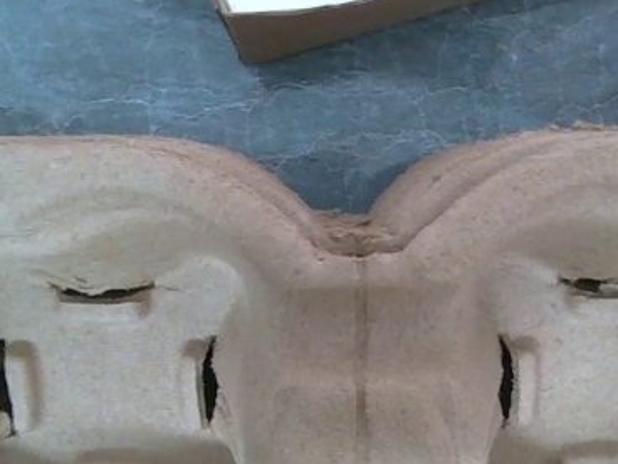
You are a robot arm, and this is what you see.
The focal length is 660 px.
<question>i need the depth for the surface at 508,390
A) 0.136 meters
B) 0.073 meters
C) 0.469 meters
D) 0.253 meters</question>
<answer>A</answer>
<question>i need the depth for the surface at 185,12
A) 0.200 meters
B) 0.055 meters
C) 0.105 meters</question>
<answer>A</answer>
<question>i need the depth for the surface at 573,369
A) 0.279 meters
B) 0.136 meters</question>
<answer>B</answer>
